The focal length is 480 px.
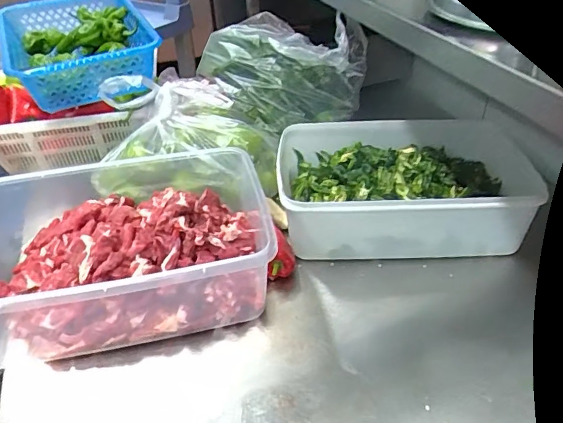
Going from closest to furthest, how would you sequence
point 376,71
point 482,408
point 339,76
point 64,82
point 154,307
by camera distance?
point 482,408, point 154,307, point 64,82, point 339,76, point 376,71

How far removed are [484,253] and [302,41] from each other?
0.414 metres

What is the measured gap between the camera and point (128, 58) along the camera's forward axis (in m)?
0.666

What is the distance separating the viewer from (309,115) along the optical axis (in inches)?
30.59

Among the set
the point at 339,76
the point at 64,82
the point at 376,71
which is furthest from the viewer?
the point at 376,71

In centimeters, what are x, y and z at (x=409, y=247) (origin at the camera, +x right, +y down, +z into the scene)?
(15.8, 4.5, 59.0)

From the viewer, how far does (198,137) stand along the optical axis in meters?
0.678

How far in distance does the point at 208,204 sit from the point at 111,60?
0.248 metres

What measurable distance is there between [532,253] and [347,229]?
0.236 meters

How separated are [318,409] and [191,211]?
26.3cm

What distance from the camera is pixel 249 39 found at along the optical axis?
2.559 feet

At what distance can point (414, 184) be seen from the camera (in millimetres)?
621

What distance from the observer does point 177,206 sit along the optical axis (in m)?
0.558

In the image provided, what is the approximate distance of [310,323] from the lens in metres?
0.530

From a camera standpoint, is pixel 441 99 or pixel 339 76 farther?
pixel 441 99

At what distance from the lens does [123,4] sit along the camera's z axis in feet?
2.725

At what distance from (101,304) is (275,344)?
0.612ft

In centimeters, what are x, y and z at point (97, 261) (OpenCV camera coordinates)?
(-19.7, 5.4, 51.0)

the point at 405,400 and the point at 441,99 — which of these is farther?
the point at 441,99

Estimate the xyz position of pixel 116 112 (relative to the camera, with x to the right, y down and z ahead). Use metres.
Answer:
(-0.256, -0.153, 0.740)

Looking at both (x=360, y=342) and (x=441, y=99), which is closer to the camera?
(x=360, y=342)

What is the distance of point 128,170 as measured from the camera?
2.070ft

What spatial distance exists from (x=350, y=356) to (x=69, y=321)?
0.296 metres
